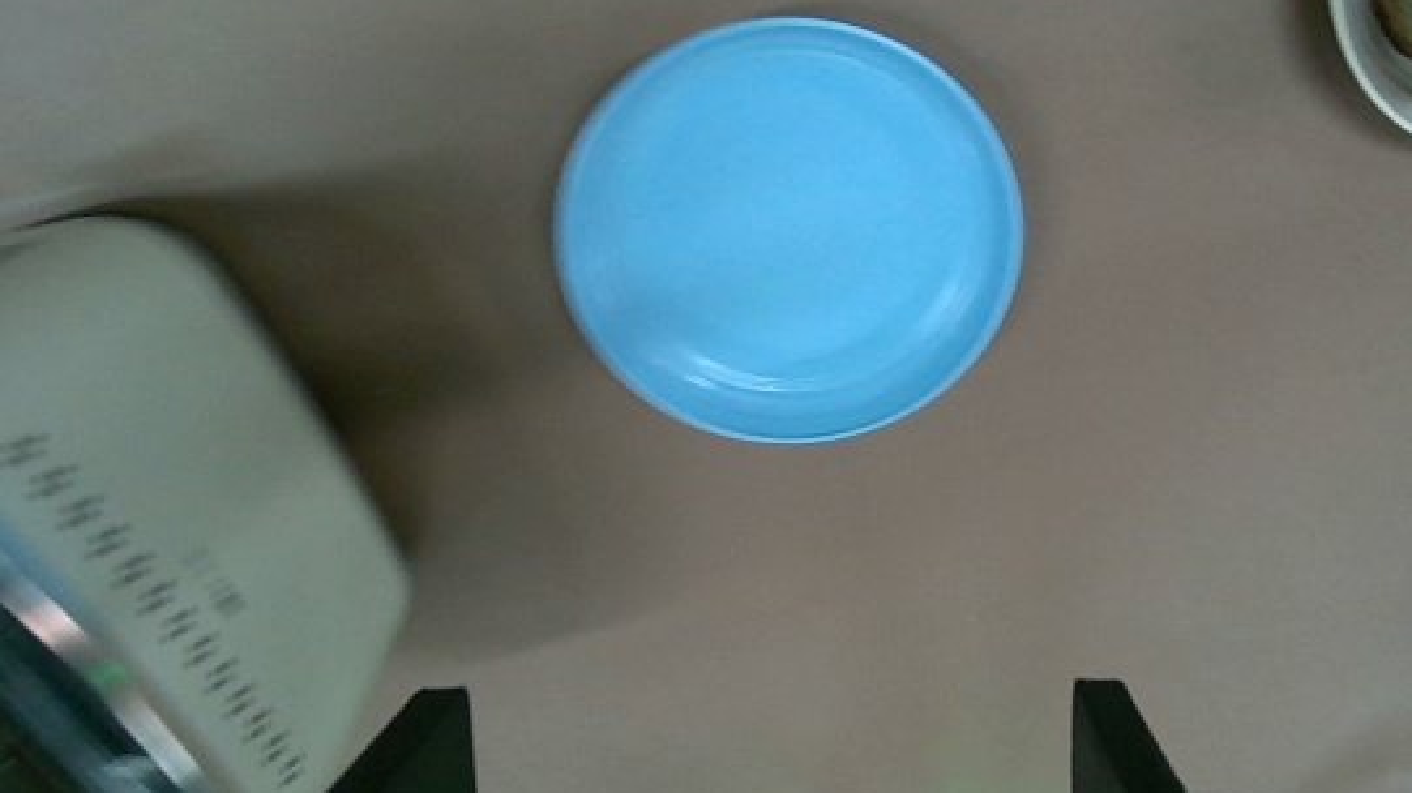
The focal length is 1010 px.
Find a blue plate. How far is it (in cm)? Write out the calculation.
Location: (792, 202)
Edges: (557, 230), (1021, 230)
Apparent size = 1021 − 557 = 464 px
True size ≈ 20.1 cm
Depth = focal length × true size ÷ apparent size = 1010 × 20.1 ÷ 464 = 43.8 cm
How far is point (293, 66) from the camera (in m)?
0.416
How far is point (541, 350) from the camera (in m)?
0.482
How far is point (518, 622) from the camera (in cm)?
55.5
